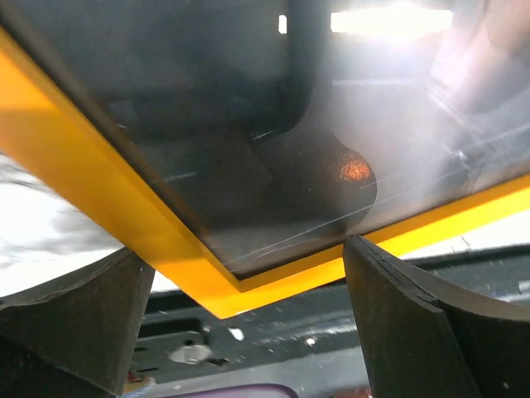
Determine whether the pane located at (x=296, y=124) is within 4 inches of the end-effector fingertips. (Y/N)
Y
